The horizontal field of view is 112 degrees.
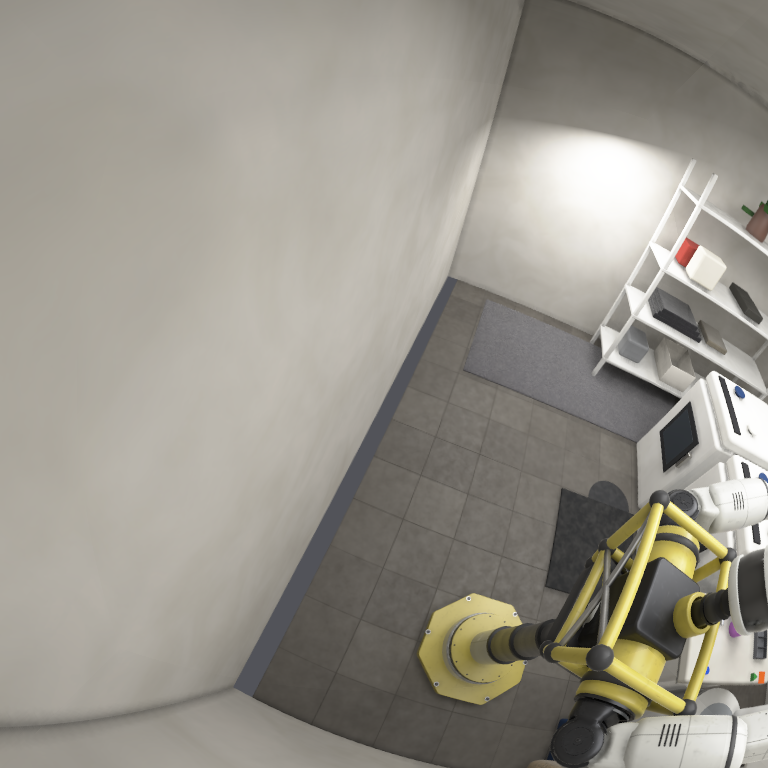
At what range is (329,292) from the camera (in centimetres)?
86.4

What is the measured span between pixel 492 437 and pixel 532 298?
5.386 ft

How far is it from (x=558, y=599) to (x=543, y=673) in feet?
1.44

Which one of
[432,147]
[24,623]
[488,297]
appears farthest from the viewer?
[488,297]

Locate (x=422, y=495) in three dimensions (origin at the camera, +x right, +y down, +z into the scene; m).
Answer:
(0.219, 0.634, 2.156)

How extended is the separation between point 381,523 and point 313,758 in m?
1.29

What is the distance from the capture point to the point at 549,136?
236.9 cm

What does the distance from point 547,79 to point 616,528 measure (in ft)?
10.39

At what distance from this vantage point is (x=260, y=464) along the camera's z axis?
85.1 cm

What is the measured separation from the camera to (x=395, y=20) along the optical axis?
0.52 meters

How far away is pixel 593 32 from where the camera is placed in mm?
1646

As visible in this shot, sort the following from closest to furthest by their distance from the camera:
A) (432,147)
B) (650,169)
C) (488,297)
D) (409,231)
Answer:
(432,147)
(409,231)
(650,169)
(488,297)

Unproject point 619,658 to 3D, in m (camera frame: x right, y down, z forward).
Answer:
(0.505, 0.589, 0.585)

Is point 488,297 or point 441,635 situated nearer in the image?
point 441,635

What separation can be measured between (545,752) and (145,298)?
7.888ft

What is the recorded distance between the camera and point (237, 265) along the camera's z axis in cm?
48.7

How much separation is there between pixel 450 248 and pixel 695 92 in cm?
239.7

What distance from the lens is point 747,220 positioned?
1.99 metres

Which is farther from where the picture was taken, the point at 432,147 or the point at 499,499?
the point at 499,499

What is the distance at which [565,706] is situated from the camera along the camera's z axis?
4.611ft

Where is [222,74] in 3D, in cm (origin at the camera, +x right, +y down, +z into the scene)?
(-16.5, -31.6, 28.7)

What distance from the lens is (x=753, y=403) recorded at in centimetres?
179.1

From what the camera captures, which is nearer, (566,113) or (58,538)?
(58,538)
